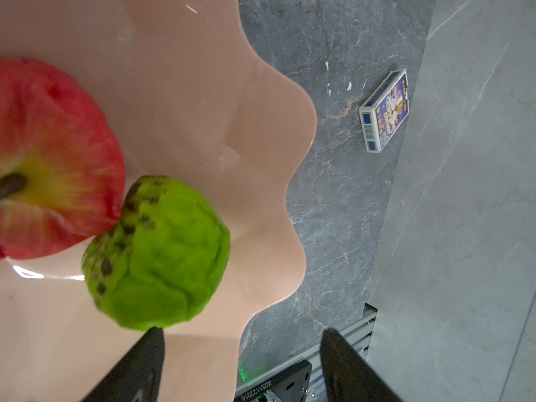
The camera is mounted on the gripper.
Q1. Which direction, right or left, would the red apple travel in this view if relocated to the gripper's other side?
A1. right

Q2. If this photo were rotated 180 degrees, which side of the bumpy green fruit at x=154, y=267 would the red apple be on: right or left?
A2. right

Q3. To get the bumpy green fruit at x=154, y=267 more centred, should the arm rotate the camera a bit right?
A3. no

Q4. In OpenGL-style texture coordinates with v = 0 at the bottom of the image, which has the smaller v, the bumpy green fruit at x=154, y=267 or the red apple?
A4. the bumpy green fruit

Q5. If rows were numbered upward starting from the bottom edge, which of the red apple or the bumpy green fruit at x=154, y=267 would be in a higher-numbered row?
A5. the red apple

